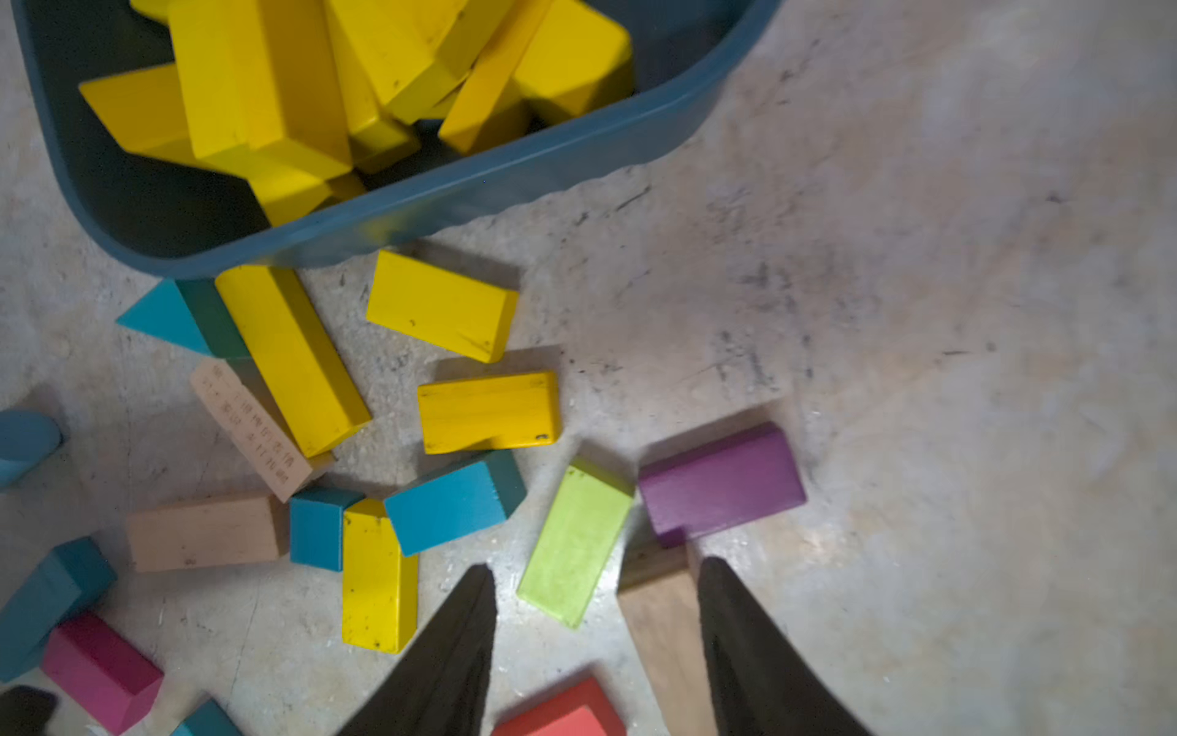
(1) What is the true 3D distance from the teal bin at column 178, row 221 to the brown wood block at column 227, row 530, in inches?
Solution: 5.4 in
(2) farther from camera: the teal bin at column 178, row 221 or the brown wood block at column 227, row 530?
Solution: the brown wood block
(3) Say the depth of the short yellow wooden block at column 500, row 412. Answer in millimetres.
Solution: 173 mm
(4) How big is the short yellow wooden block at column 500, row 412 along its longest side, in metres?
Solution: 0.061 m
